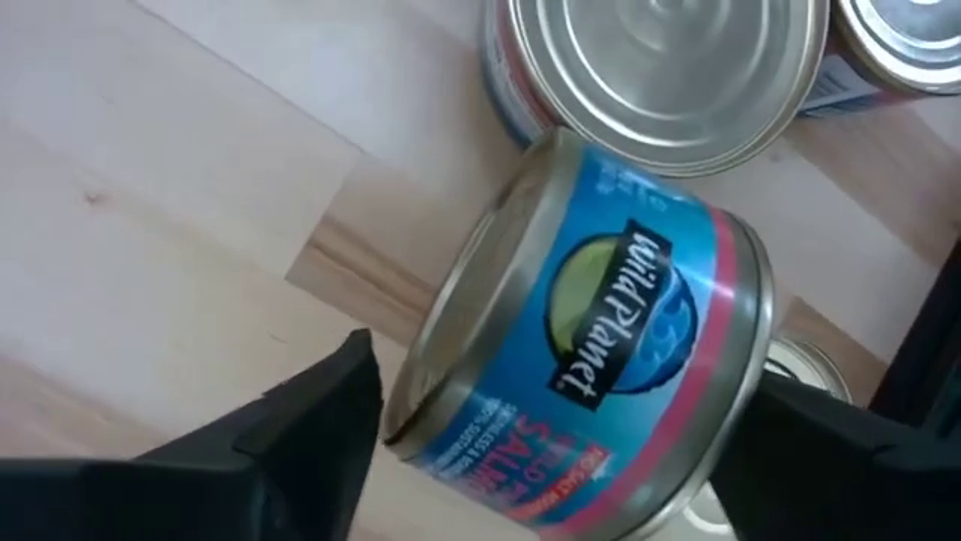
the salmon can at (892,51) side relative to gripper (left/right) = right
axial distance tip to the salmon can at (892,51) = 0.05 m
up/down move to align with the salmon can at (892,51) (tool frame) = 0.07 m up
